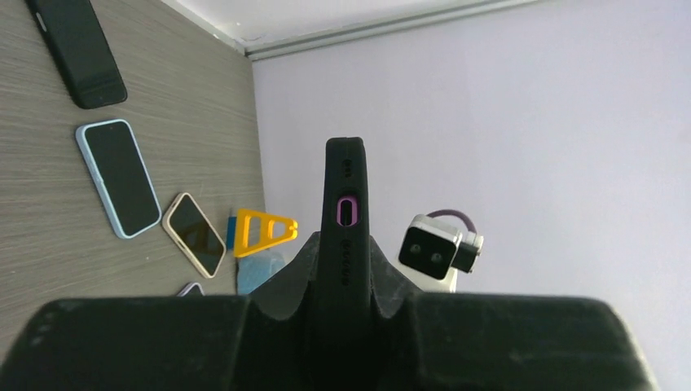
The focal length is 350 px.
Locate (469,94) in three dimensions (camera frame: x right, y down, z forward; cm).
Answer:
(27.6, -22.8, 78.0)

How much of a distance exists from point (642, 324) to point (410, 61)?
74.9cm

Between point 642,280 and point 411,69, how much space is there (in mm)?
664

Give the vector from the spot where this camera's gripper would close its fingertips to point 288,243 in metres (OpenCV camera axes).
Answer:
(-0.141, 0.100, 0.745)

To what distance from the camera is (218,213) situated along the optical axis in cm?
67.8

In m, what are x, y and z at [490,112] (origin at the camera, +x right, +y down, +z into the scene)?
(0.320, -0.184, 0.772)

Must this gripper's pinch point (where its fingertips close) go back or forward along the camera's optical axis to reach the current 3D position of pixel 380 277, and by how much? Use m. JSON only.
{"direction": "back", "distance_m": 0.057}

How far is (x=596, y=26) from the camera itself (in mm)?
715

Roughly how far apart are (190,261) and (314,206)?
0.354 m

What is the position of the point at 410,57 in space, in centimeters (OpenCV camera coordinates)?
(14.8, -31.9, 80.5)

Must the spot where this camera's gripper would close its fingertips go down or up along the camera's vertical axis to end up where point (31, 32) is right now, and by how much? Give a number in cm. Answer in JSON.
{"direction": "up", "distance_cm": 19.8}

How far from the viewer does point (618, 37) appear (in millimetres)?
708

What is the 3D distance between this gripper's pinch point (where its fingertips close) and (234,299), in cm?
11.5

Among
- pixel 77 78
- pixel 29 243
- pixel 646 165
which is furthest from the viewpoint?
pixel 646 165

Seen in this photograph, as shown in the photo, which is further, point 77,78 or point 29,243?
point 77,78

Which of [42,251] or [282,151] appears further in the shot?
[282,151]

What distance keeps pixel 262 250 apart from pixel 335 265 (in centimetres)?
67.1

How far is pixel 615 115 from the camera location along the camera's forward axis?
0.716m

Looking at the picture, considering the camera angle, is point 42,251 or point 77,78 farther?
point 77,78

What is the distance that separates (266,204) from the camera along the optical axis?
899 millimetres

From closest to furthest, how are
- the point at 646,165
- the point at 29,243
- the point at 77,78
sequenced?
the point at 29,243
the point at 77,78
the point at 646,165

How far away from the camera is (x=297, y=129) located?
34.56 inches

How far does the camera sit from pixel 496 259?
2.582 feet

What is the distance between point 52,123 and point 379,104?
2.011 ft

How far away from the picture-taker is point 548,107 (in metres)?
0.744

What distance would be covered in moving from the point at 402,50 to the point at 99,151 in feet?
2.101

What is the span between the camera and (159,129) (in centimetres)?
54.9
